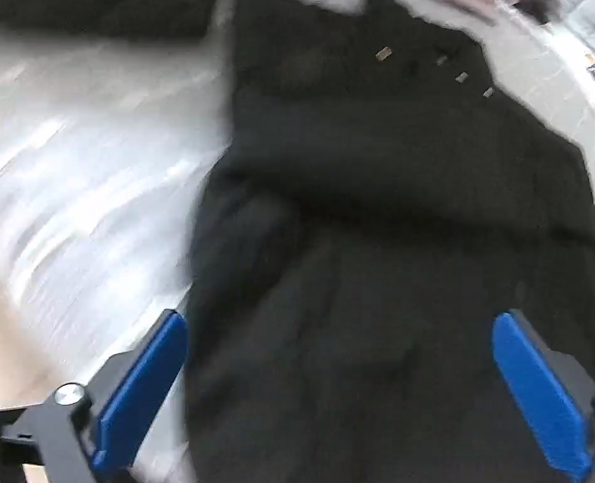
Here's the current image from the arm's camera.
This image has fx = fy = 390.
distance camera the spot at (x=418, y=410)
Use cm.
23.2 cm.
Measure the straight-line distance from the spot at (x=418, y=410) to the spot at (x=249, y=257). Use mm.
148 mm.
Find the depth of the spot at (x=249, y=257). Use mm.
232 mm.
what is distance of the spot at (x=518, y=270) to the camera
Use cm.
35.8 cm.
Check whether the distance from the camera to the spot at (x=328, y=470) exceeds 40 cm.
No.
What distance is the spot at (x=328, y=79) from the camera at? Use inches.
12.5 in.
